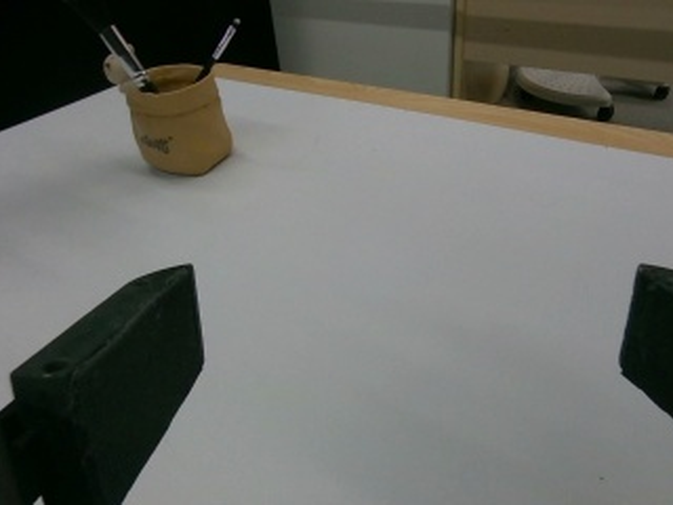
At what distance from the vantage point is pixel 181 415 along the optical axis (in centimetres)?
23.2

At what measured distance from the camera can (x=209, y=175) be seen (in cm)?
41.8

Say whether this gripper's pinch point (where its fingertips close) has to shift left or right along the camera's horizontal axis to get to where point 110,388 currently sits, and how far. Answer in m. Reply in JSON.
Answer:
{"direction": "left", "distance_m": 0.048}

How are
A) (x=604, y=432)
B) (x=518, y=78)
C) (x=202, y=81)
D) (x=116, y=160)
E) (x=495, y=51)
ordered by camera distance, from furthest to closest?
(x=518, y=78) → (x=495, y=51) → (x=116, y=160) → (x=202, y=81) → (x=604, y=432)

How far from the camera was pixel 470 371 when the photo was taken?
230 mm

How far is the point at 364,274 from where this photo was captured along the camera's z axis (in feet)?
0.968

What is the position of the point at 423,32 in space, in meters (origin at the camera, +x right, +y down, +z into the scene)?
(0.283, -0.708, 1.448)

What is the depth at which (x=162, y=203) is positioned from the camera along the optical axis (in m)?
0.390

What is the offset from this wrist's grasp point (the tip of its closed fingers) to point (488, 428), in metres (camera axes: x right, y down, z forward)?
(0.053, 0.075, 0.094)

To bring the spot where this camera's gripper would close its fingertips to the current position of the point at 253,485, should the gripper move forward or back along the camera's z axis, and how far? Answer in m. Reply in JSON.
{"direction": "forward", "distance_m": 0.089}

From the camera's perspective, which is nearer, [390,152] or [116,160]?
[390,152]

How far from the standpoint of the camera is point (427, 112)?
515 mm

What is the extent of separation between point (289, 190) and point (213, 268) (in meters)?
0.103

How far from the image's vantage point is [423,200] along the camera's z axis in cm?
35.2

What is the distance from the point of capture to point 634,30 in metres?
1.159

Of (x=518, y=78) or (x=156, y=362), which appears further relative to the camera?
(x=518, y=78)

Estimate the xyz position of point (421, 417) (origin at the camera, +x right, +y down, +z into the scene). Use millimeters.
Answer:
(41, 78, 214)

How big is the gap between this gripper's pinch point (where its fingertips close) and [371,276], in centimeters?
18.2

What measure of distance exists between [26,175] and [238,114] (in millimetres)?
213

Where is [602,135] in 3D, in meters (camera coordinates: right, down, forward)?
(0.268, -0.118, 0.439)

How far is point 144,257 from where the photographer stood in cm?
33.5

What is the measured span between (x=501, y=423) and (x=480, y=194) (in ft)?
0.639

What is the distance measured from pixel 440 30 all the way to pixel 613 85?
94.2 cm

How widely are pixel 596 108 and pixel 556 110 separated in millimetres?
157

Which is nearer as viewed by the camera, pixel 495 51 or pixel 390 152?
pixel 390 152

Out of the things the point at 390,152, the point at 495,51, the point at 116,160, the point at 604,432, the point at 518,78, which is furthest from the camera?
the point at 518,78

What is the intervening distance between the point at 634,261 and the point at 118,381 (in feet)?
0.994
